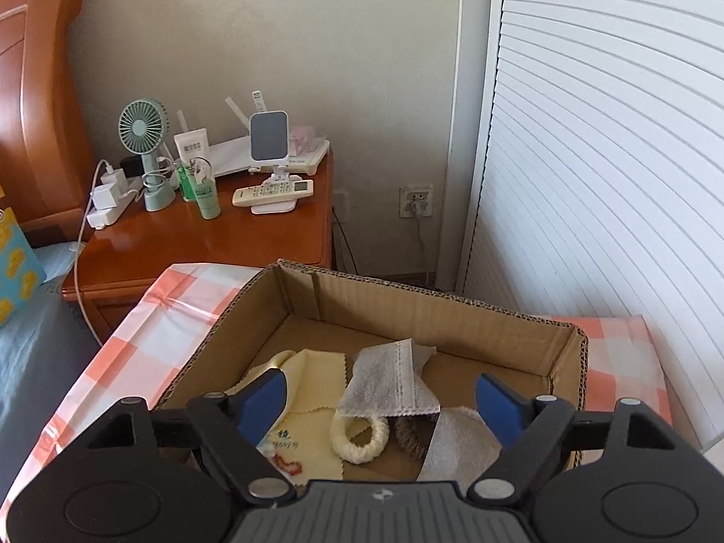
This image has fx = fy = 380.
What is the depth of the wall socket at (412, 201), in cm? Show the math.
Physical size ≈ 8.3 cm
Opposite edges: (399, 201), (433, 201)
Size in the image = 433 - 399 = 34 px
Depth = focal length · physical size / size in the image = 380 · 8.3 / 34 = 92.8 cm
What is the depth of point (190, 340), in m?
0.335
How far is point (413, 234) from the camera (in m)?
0.996
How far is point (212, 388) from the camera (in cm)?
25.6
